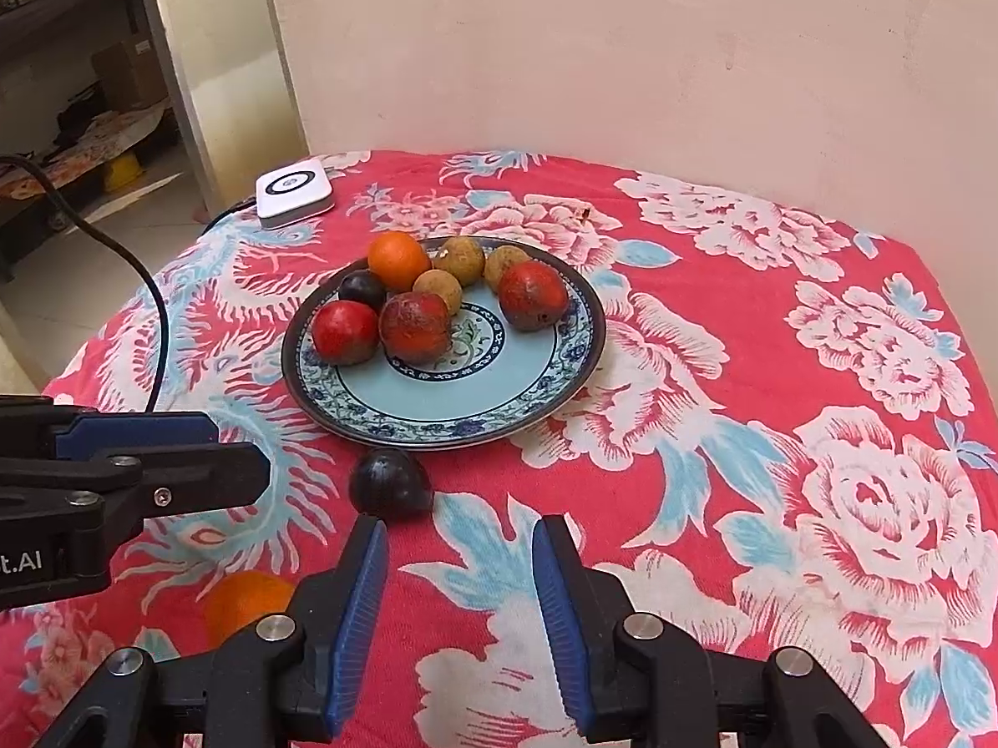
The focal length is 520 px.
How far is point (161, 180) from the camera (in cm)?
211.4
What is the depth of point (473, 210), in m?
0.33
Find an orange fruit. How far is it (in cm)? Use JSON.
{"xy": [399, 260], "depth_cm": 24.6}
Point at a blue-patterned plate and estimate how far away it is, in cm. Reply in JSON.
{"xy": [501, 377], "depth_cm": 22.1}
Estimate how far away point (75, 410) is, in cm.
13.6
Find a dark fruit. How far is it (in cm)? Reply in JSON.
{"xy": [389, 487], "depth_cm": 16.6}
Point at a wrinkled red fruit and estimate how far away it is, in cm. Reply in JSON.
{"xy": [534, 295], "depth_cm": 22.1}
